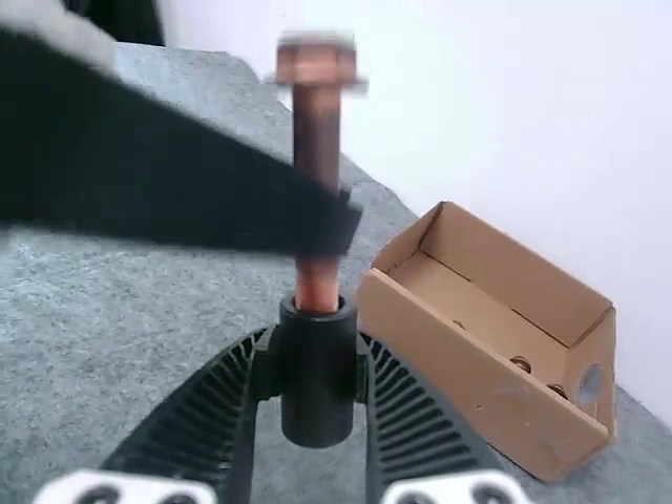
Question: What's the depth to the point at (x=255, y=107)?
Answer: It's 65.0 cm away.

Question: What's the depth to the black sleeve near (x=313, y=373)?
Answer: It's 12.0 cm away.

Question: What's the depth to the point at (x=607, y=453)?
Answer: It's 38.8 cm away.

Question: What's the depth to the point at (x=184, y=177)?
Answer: It's 8.0 cm away.

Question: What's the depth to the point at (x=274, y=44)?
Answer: It's 70.1 cm away.

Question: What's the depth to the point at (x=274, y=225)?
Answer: It's 9.8 cm away.

